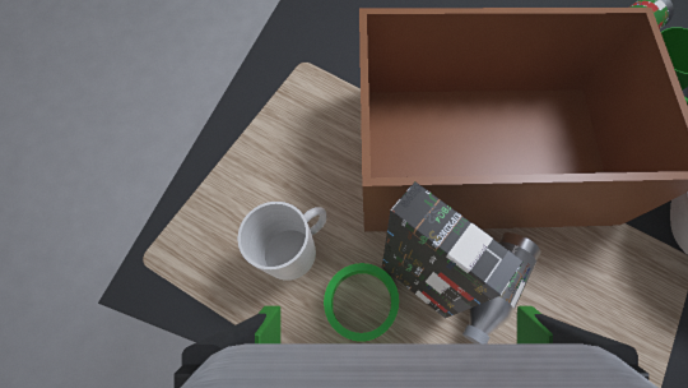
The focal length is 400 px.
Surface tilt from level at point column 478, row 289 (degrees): 90 deg
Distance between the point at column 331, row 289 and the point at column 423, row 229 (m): 0.236 metres
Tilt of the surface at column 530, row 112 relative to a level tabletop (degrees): 0 deg
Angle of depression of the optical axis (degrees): 69 deg
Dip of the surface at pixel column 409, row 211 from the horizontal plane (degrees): 0 deg
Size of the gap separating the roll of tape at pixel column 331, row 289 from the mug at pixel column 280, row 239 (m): 0.034 metres
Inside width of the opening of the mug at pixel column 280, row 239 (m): 0.073 metres
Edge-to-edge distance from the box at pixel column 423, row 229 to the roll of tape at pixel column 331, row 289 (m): 0.005 metres
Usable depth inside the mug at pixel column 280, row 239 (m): 0.098 metres
